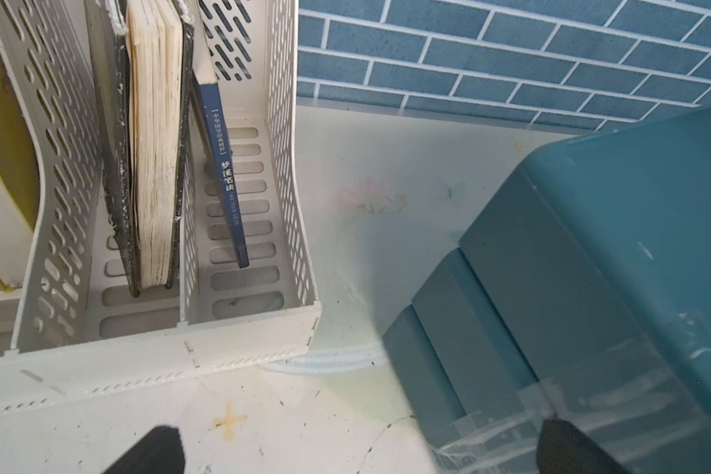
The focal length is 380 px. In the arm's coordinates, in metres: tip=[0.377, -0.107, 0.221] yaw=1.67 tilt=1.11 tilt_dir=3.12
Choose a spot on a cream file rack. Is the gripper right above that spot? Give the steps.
Cream file rack: pixel (289, 145)
Spot straight below the gripper: (288, 473)
Error right in the image ≈ -0.030 m
Error up in the image ≈ 0.200 m
Image right, in the arm's axes = (cos(yaw), sin(yaw)) = (cos(1.67), sin(1.67)) = (-0.099, 0.995)
Image up, in the arm's axes = (-sin(yaw), cos(yaw)) = (-0.995, -0.099)
Move = error right × image right + error up × image up = -0.030 × (-0.099, 0.995) + 0.200 × (-0.995, -0.099) = (-0.196, -0.050) m
Goal = tip + move = (0.377, -0.107) + (-0.196, -0.050) = (0.181, -0.157) m
Length of the move = √((-0.196)² + (-0.050)²) = 0.202 m
Lined up (within 0.02 m)? 0.202 ≥ 0.02, so no
